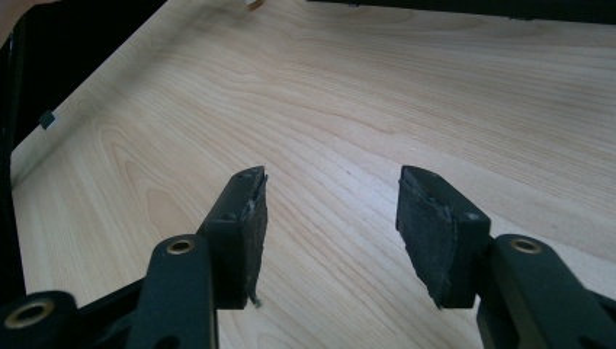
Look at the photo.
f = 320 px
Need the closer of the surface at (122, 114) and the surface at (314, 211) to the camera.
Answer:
The surface at (314, 211)
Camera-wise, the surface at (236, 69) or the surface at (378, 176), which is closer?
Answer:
The surface at (378, 176)
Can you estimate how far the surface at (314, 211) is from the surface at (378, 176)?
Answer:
Approximately 0.040 meters
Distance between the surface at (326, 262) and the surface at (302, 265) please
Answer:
Approximately 0.013 meters
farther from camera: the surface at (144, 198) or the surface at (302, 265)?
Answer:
The surface at (144, 198)
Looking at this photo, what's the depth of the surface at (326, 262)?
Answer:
Approximately 0.160 meters
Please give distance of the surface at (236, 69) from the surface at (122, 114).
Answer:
Approximately 0.151 meters
